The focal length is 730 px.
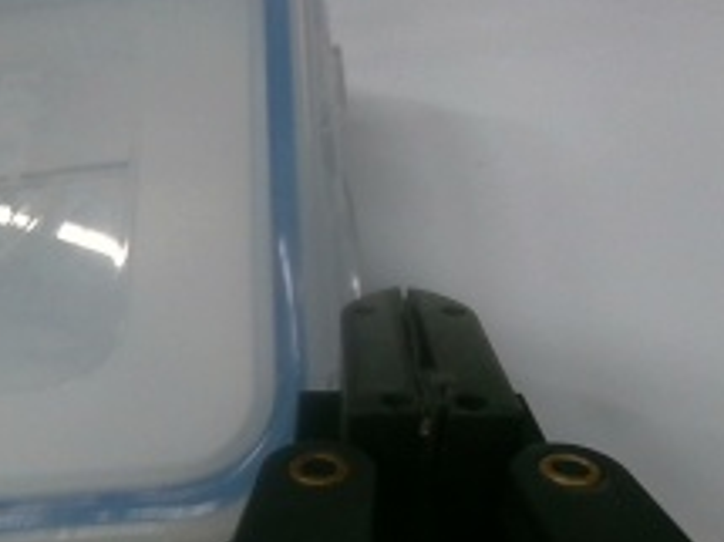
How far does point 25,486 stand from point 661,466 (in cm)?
12.7

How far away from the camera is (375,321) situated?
0.323ft

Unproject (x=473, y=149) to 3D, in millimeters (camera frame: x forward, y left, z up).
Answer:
(206, -30, 33)

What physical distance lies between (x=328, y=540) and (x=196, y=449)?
0.044m

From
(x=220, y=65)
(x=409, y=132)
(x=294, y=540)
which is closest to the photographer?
(x=294, y=540)

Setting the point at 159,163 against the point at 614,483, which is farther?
the point at 159,163

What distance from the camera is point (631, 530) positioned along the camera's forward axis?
0.212 ft

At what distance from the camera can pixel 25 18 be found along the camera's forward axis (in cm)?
13.9

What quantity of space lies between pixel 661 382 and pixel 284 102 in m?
0.106

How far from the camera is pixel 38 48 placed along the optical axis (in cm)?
13.5

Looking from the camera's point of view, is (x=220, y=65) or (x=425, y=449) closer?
(x=425, y=449)

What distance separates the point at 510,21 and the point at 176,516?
191 millimetres

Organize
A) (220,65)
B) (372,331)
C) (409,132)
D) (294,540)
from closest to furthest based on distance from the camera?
1. (294,540)
2. (372,331)
3. (220,65)
4. (409,132)

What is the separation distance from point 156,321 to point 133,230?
0.017 meters

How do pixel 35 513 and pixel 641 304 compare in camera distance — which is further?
pixel 641 304

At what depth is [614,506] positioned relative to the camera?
0.068 metres

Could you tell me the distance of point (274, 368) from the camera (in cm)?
9.5

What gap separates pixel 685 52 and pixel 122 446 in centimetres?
19.4

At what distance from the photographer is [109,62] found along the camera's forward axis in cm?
13.3

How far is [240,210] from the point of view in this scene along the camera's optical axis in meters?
0.117

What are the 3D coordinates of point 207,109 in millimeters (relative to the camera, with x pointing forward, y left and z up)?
(127, 27, 28)

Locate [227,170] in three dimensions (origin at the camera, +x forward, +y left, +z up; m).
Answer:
(0.121, 0.022, 0.016)

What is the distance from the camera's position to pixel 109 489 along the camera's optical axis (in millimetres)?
90
